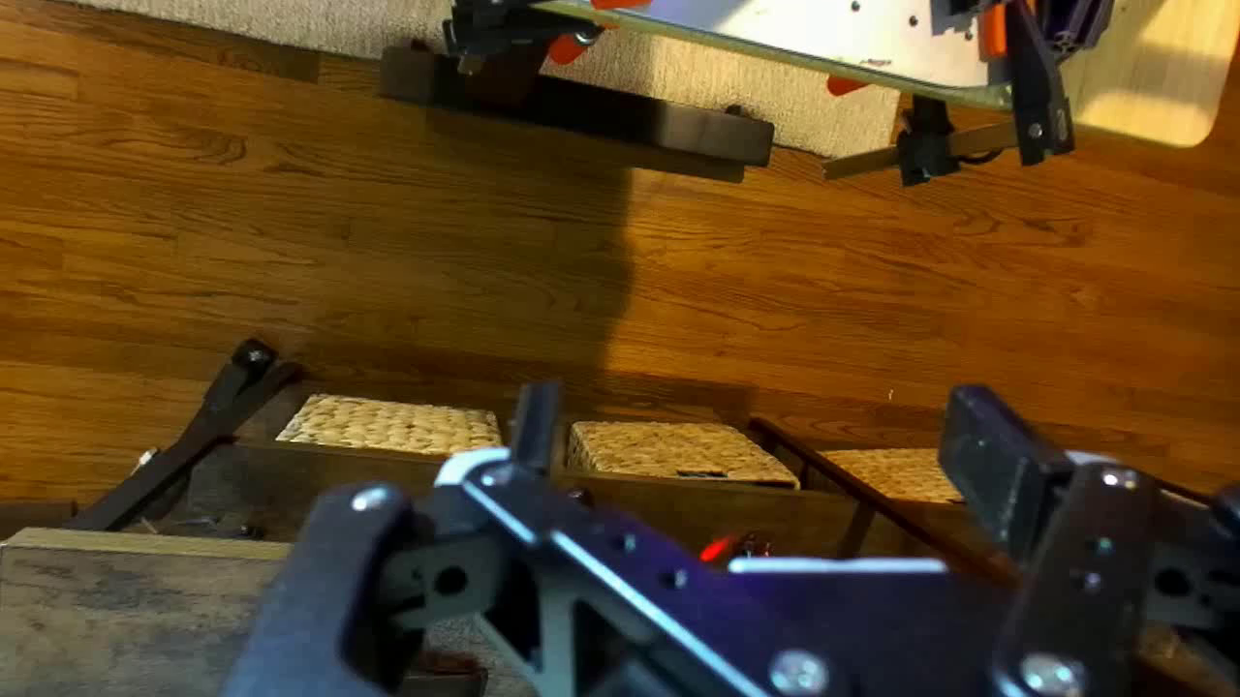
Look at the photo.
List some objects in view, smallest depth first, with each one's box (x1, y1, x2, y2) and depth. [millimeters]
1. orange clamp: [979, 0, 1036, 60]; 434 mm
2. black metal bracket: [897, 0, 1074, 186]; 438 mm
3. orange clamp: [548, 35, 589, 65]; 520 mm
4. woven wicker basket: [276, 394, 502, 456]; 1034 mm
5. woven wicker basket: [567, 422, 799, 488]; 1170 mm
6. black metal bracket: [65, 339, 301, 530]; 1179 mm
7. woven wicker basket: [821, 449, 963, 503]; 1302 mm
8. beige rug: [81, 0, 898, 157]; 1327 mm

